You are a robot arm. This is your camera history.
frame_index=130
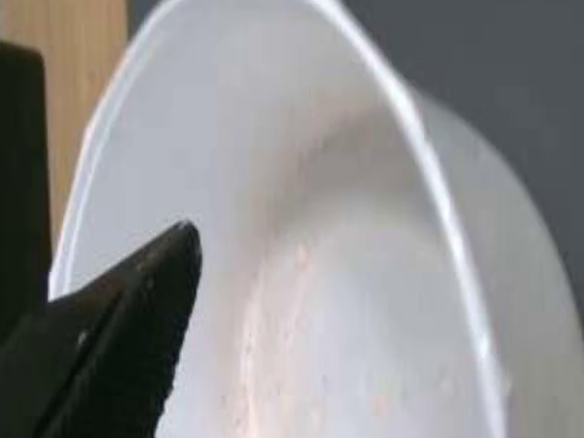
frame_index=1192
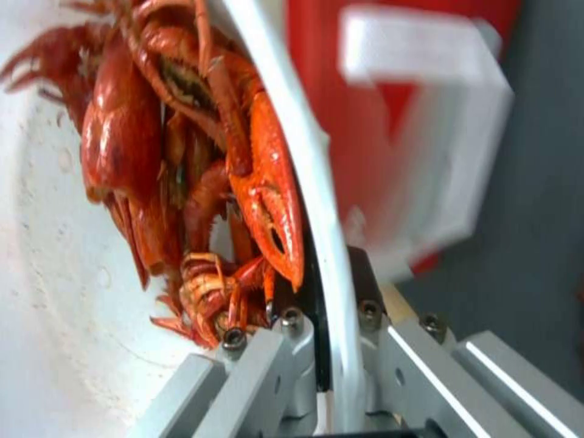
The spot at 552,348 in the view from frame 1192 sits 32.4 centimeters from the camera.
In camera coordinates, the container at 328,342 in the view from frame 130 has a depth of 30.2 centimeters.
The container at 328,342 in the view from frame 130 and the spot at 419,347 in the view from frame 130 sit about 5.2 centimeters from each other.
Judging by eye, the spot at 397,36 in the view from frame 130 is 27.0 centimeters from the camera.
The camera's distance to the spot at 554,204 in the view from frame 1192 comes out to 31.1 centimeters.
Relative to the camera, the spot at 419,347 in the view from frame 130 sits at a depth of 26.4 centimeters.
